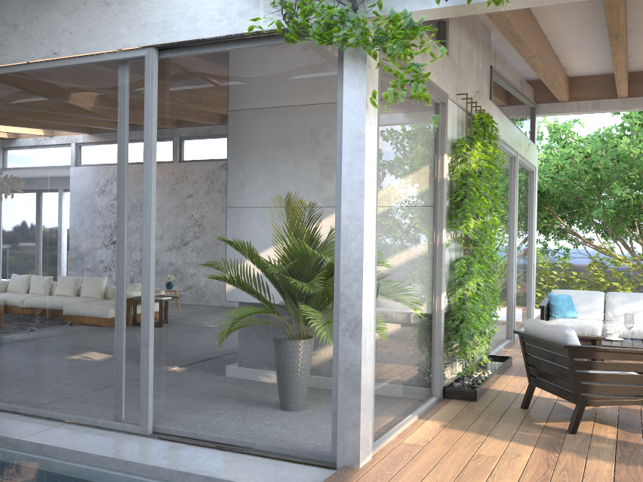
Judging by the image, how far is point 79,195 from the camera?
497 cm

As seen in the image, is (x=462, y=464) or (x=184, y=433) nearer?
(x=462, y=464)

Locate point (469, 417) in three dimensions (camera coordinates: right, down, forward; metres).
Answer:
(1.16, 1.38, 5.24)

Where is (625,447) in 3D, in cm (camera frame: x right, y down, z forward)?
(206, 140, 453)

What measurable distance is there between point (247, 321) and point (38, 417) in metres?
1.97

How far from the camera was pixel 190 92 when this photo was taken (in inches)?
184

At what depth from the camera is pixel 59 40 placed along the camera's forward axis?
5.05 meters

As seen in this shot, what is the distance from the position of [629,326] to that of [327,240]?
3.93 metres

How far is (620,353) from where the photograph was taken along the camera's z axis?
4.89 metres

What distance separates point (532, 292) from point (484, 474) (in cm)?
770

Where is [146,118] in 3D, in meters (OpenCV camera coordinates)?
(-1.23, -0.86, 4.71)

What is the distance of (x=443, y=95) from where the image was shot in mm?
5709

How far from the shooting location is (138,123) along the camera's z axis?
4747 millimetres

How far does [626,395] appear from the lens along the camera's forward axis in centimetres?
496

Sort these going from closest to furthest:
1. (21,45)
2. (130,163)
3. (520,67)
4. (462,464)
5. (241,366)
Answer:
(462,464), (241,366), (130,163), (21,45), (520,67)

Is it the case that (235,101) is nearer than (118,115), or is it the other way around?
(235,101)

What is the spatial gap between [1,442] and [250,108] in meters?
2.89

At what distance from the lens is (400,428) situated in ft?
15.7

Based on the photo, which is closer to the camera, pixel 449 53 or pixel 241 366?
pixel 241 366

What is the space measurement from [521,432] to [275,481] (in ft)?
6.49

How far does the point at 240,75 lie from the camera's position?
4.49 metres

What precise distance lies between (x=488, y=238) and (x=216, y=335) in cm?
313

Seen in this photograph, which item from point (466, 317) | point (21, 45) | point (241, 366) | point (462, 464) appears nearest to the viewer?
point (462, 464)
